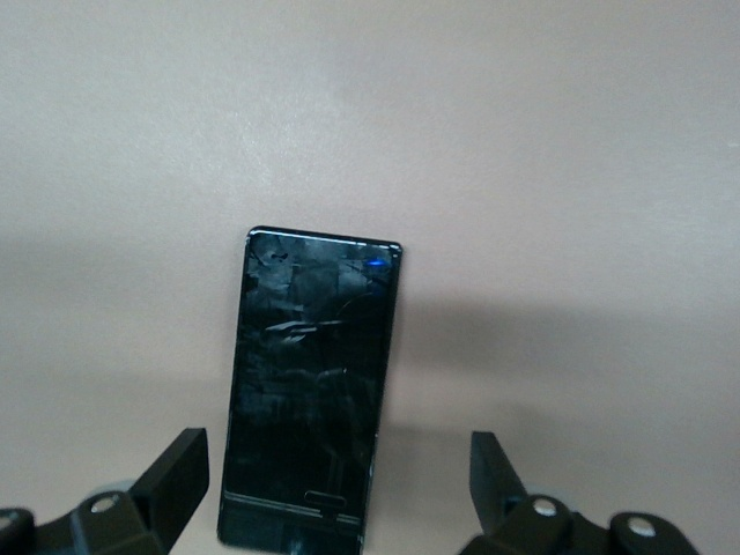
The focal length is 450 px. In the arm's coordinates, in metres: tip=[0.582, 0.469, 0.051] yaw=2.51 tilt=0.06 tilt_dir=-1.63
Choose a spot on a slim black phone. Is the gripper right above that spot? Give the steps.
Slim black phone: at (310, 387)
Where the gripper would land: (351, 401)
Error right in the image ≈ -0.018 m
Error up in the image ≈ 0.006 m
Image right, in the arm's axes = (cos(yaw), sin(yaw)) = (cos(2.51), sin(2.51)) = (-0.807, 0.590)
Image up, in the arm's axes = (-sin(yaw), cos(yaw)) = (-0.590, -0.807)
Move = error right × image right + error up × image up = -0.018 × (-0.807, 0.590) + 0.006 × (-0.590, -0.807) = (0.011, -0.015) m
Target = tip + move = (0.582, 0.469) + (0.011, -0.015) = (0.593, 0.454) m
Distance to move = √(0.011² + (-0.015)²) = 0.019 m
Lined up (within 0.02 m)? 0.019 < 0.02, so yes
